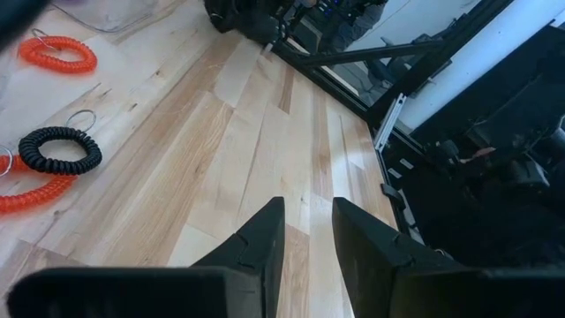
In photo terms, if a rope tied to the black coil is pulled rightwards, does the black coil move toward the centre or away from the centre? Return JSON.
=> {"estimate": "toward the centre"}
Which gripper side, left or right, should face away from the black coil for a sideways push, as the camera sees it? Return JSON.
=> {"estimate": "right"}
